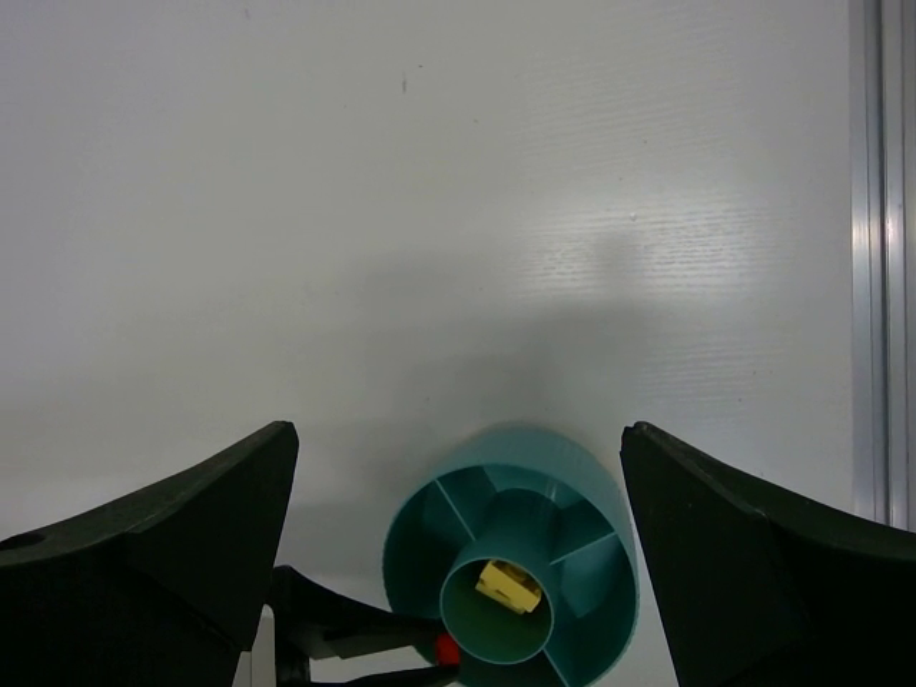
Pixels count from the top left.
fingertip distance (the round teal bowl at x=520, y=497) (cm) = 24.0
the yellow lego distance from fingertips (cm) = 17.2
